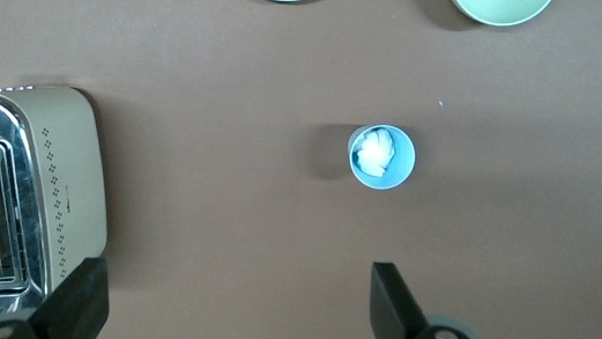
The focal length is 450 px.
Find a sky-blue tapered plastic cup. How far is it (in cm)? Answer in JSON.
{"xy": [399, 169], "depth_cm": 55.4}
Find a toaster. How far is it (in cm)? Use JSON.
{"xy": [16, 147], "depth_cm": 44.3}
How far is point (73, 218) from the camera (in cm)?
51.7
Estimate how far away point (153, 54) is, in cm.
60.8
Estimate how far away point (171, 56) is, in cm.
60.8
